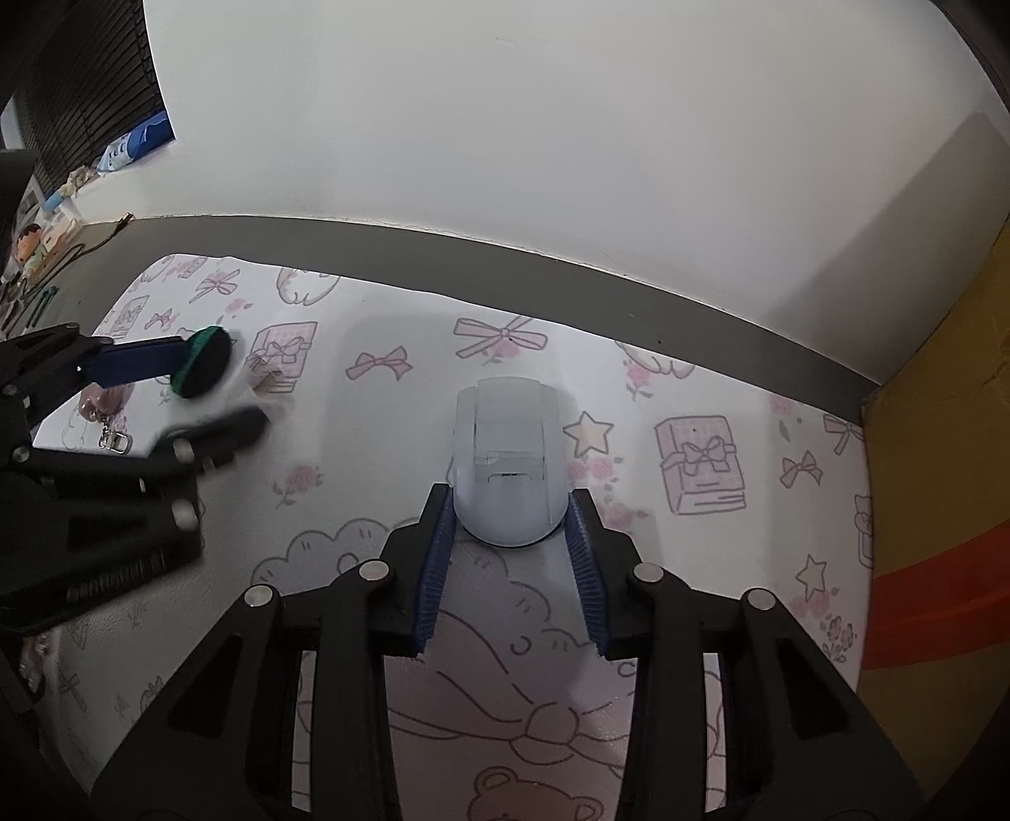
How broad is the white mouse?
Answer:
38 millimeters
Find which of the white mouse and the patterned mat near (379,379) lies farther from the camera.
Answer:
The patterned mat
